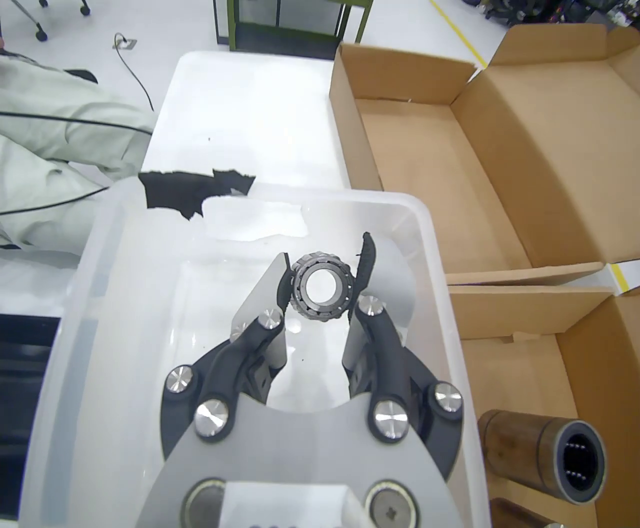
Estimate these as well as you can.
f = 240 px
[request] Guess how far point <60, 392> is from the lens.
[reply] 9.5 cm
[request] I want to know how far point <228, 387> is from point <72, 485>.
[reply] 14.0 cm
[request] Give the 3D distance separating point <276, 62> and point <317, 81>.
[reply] 7.4 cm
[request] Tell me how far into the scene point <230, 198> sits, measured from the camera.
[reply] 14.3 cm
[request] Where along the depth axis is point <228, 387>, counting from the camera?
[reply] 6.5 cm
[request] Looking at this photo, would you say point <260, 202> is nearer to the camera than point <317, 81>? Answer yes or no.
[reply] yes
